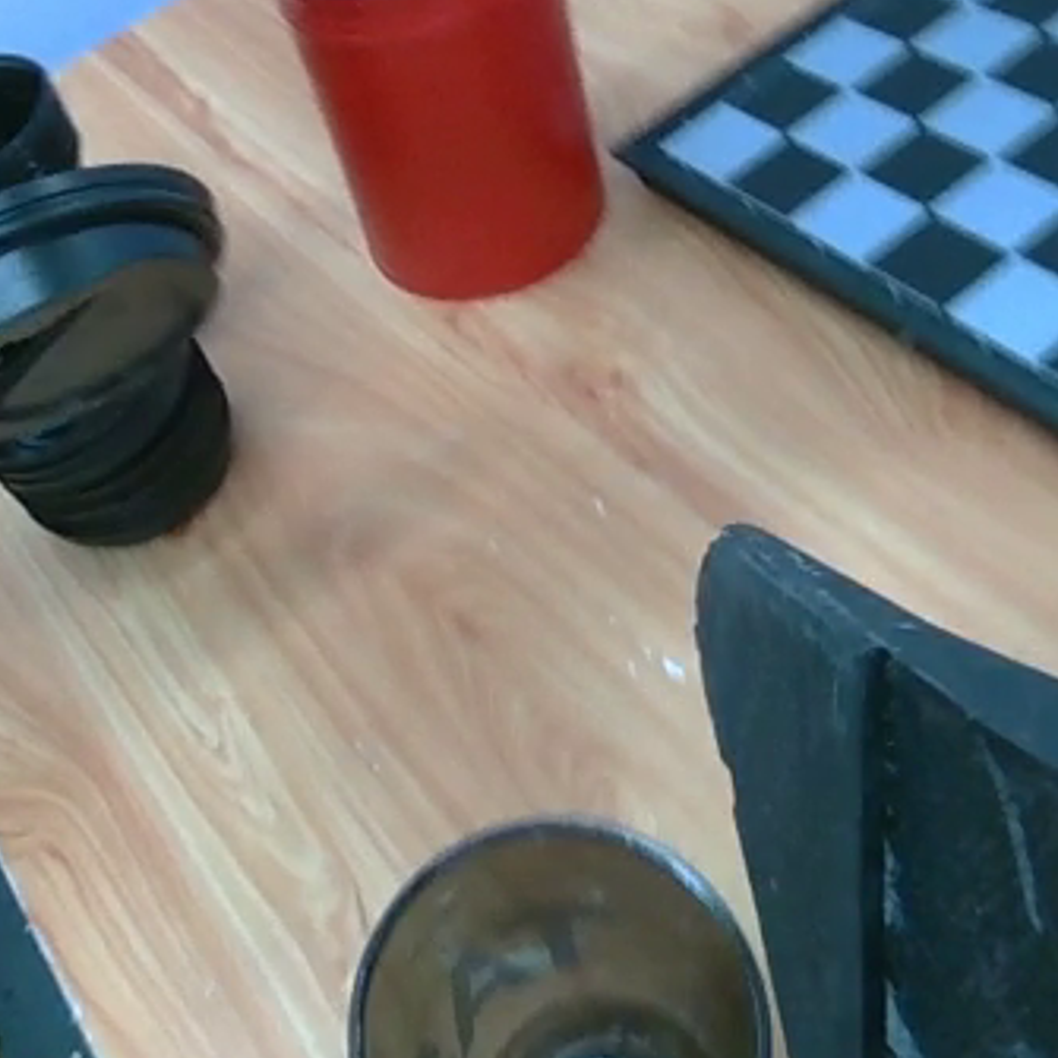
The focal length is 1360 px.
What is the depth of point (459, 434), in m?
0.521
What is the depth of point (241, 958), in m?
0.407
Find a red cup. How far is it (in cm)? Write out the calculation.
Pixel: (437, 55)
Edge pixels: (335, 147), (576, 60)
Size in the image = √((576 - 335)² + (147 - 60)²) = 256 px
True size ≈ 9.7 cm
Distance from the camera = focal length × true size / size in the image = 1360 × 9.7 / 256 = 51.5 cm
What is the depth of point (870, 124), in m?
0.539
